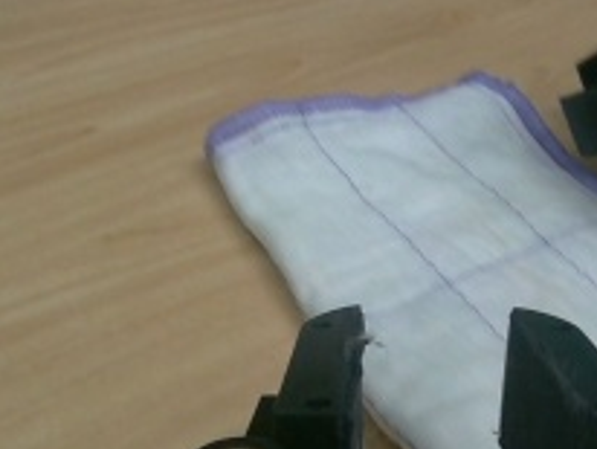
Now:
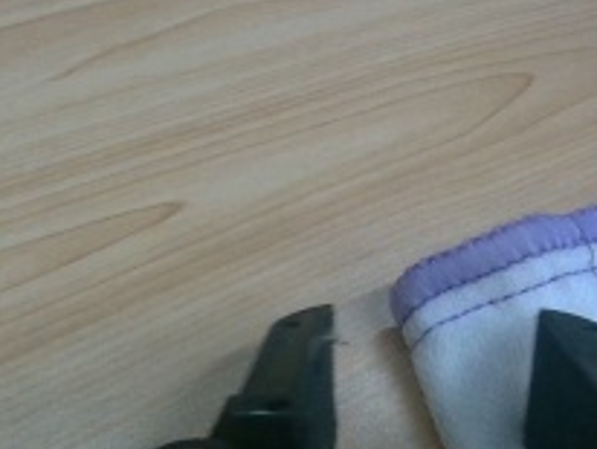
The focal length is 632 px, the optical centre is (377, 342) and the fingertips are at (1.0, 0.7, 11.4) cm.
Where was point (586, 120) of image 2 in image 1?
[331, 79]
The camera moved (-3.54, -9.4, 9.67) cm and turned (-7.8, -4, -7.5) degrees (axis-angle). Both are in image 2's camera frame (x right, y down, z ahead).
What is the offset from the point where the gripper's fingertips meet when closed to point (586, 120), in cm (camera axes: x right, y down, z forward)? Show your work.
Match in image 1: (331, 79)
Lens distortion: small
With the camera's turn undone = (331, 79) rotated by (7.8, 4, 7.5) degrees = (416, -29)
Parallax in x = 416 − 586 = -170 px
Pixels from centre = 416 − 377 = 39 px
Depth = (focal length × move right − pixels from centre × move ahead) ÷ parallax = (632 × (-3.54) − 39 × 9.67) ÷ (-170) = (-2237.28 − 377.13) ÷ (-170) = -2614.41 ÷ (-170) = 15.4 cm
Right of the camera = (x − centre x) × depth ÷ focal length = (586 − 377) × 15.4 ÷ 632 = 5.1 cm
Down from the camera = (y − centre y) × depth ÷ focal length = (120 − 342) × 15.4 ÷ 632 = -5.4 cm
Offset = (right, down, depth) − fingertips = (5.1, -5.4, 15.4) − (1.0, 0.7, 11.4) = (4.1, -6.1, 4.0) cm
If I closed now, would that point be between the fingertips? no
